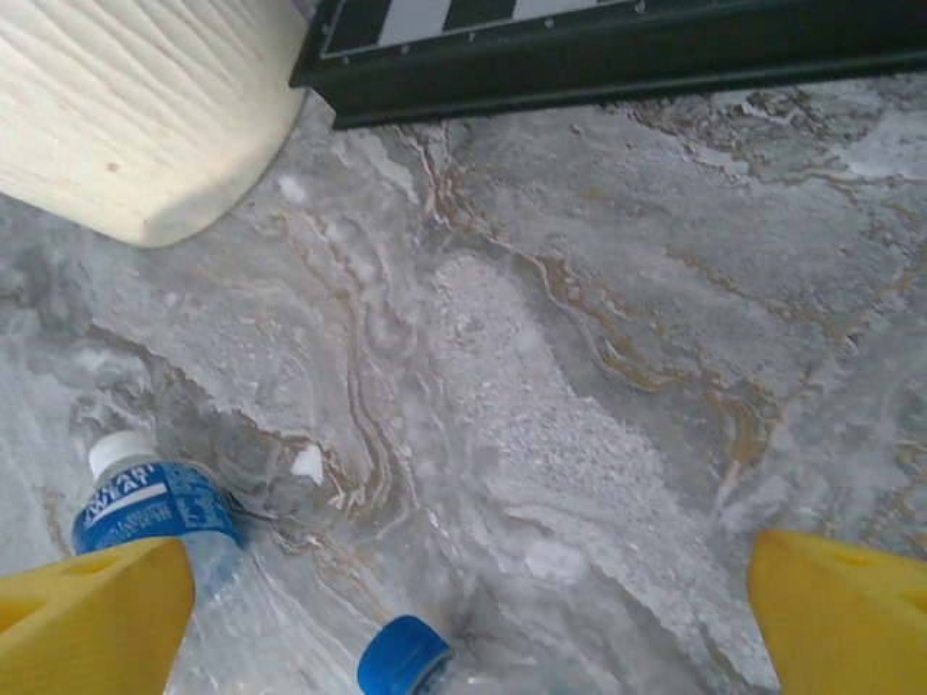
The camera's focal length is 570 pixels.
Would pushing the blue-labelled bottle at 149,495 to the left, as seen from the camera, move it toward the blue cap at 407,647?
Answer:
no
Rotating the picture 90 degrees counterclockwise, which would sit farther left, the blue cap at 407,647 or the blue-labelled bottle at 149,495?
Answer:
the blue-labelled bottle
If you trim the photo inward from its right edge, which gets cut off first, the blue-labelled bottle at 149,495 or the blue cap at 407,647?
Answer:
the blue cap
